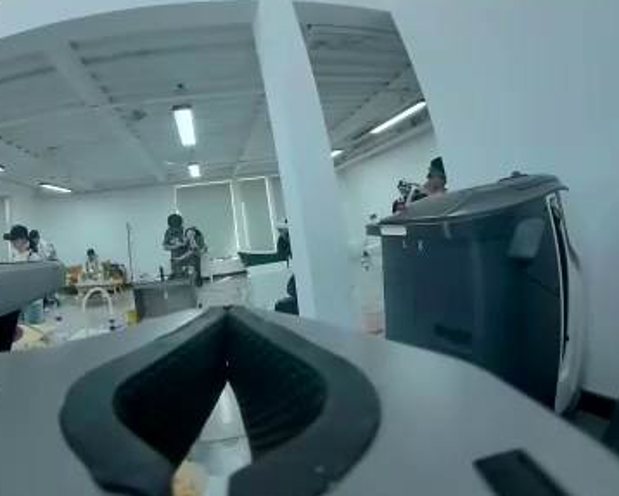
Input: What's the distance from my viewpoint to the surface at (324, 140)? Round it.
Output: 1.24 m.
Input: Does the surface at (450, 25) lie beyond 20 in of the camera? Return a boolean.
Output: True
